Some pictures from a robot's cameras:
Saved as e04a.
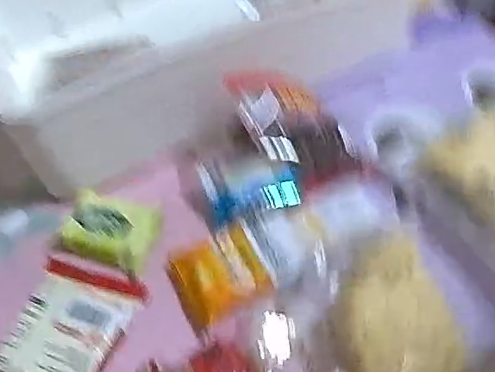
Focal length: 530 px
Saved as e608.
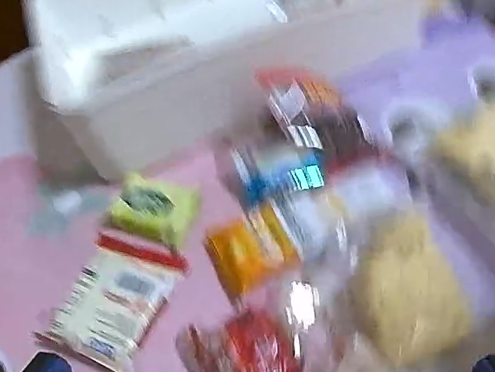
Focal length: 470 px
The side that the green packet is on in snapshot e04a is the left.
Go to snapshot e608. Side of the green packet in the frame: left.
